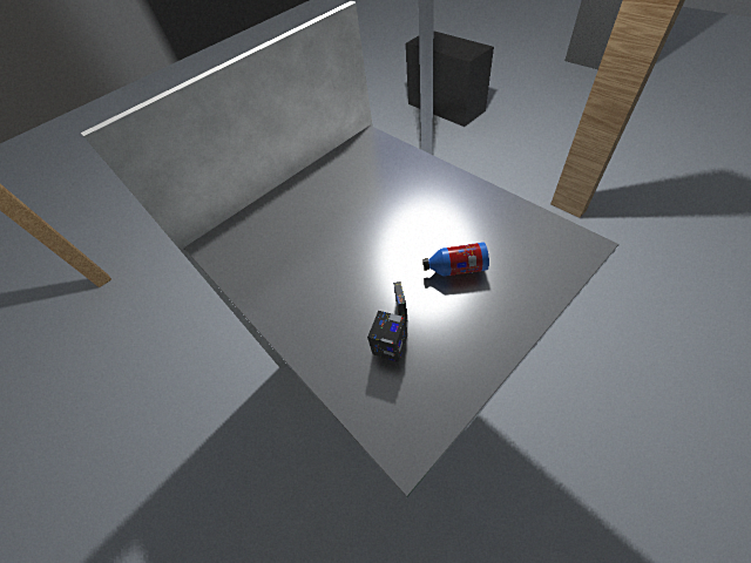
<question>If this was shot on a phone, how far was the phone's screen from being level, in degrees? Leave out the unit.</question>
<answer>36</answer>
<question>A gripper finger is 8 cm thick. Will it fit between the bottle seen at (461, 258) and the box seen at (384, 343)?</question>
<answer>yes</answer>
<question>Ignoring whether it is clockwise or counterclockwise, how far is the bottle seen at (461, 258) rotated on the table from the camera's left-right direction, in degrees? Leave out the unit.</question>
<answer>5</answer>
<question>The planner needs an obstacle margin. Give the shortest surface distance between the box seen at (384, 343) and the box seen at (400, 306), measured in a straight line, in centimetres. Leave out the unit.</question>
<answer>3</answer>
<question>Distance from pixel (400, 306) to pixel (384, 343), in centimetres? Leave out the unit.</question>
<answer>9</answer>
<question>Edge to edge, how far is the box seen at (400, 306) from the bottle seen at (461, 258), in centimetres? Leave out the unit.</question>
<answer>8</answer>
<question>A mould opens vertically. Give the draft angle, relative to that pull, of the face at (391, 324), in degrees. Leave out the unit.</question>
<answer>90</answer>
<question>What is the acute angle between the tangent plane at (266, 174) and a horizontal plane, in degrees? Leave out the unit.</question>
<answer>90</answer>
